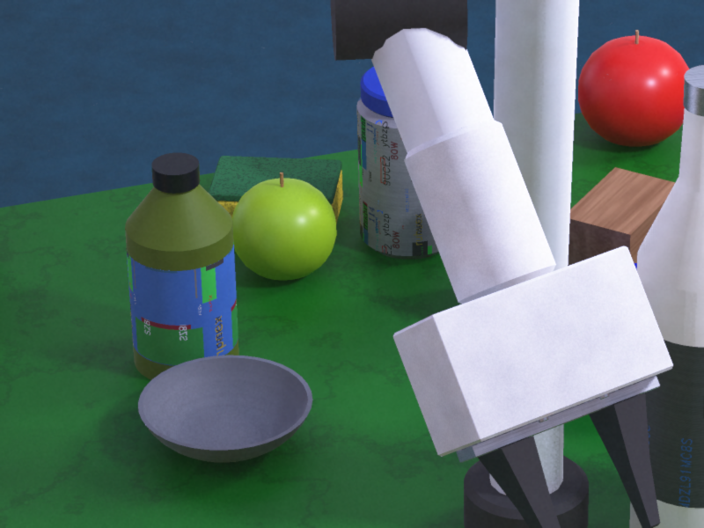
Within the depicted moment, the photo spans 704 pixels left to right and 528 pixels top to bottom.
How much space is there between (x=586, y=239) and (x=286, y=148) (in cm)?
207.6

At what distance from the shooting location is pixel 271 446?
74.69 inches

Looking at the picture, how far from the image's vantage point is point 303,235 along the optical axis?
207.0cm

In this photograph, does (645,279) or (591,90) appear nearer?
(645,279)

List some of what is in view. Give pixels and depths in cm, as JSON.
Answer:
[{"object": "bottle", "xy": [180, 270], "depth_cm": 195.3}]

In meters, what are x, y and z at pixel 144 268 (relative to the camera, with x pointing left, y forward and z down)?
(0.131, 1.961, 0.003)

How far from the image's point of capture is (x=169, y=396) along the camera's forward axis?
1958mm

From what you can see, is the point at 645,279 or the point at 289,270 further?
the point at 289,270

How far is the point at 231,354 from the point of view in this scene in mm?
2006

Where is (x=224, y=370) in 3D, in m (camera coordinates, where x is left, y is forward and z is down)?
(0.081, 1.975, 0.068)

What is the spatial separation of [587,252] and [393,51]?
66.2 cm

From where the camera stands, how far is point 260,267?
82.04 inches

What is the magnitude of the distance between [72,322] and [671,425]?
47.6 centimetres

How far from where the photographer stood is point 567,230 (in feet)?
5.67

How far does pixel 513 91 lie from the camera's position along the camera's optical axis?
165.3cm

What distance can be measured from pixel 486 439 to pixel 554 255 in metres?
0.34

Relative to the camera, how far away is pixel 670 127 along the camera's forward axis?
87.92 inches

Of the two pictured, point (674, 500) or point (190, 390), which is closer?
point (674, 500)
